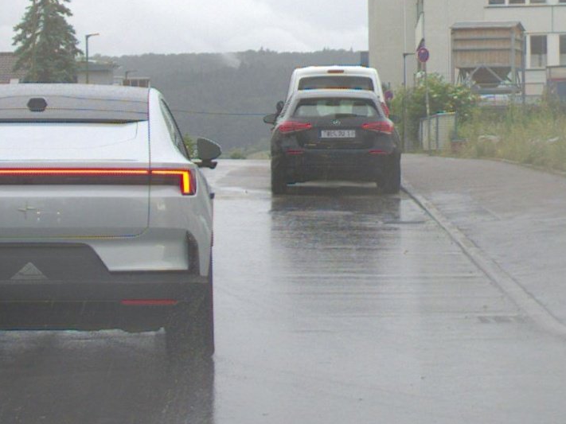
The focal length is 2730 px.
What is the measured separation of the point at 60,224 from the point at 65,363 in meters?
0.74

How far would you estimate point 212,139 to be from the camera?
14316mm

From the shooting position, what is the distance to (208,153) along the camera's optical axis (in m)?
16.4

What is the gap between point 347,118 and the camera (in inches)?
1448

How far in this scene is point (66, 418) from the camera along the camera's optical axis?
1413cm

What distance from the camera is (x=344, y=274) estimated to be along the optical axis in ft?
121

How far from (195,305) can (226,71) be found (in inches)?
48.3

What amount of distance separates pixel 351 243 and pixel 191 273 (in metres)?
22.8

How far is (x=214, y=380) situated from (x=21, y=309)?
108 centimetres

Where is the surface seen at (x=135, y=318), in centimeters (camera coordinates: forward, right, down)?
(1425, -77, 55)

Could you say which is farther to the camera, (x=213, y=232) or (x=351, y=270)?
(x=351, y=270)

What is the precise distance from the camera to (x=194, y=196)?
564 inches

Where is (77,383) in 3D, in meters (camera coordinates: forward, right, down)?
(14.08, -1.06, 0.88)

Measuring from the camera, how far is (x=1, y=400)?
1413 centimetres

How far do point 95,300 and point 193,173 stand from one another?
0.87 meters

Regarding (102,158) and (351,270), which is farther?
(351,270)

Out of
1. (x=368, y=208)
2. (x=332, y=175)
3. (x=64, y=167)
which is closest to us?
(x=64, y=167)

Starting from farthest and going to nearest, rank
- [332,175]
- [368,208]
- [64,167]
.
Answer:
[332,175] > [368,208] > [64,167]

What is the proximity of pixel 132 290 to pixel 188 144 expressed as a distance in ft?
2.67

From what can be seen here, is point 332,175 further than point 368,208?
Yes

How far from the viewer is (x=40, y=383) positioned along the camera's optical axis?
14.1 m

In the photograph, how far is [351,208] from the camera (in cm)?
3695

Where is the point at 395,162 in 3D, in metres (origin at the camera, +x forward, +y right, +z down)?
(37.13, 1.53, -0.67)
